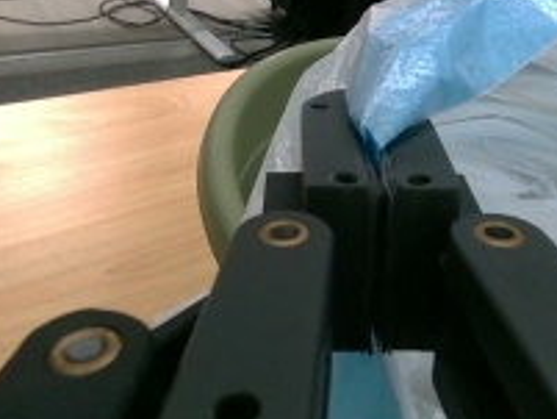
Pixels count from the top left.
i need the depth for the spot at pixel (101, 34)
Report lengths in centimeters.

198.4 centimeters.

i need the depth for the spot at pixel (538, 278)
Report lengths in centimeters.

6.6 centimeters.

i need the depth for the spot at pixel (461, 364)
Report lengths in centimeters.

7.9 centimeters.

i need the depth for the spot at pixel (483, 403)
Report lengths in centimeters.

7.3 centimeters.

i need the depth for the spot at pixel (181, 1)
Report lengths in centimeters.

211.7 centimeters.

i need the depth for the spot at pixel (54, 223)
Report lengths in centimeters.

41.3 centimeters.

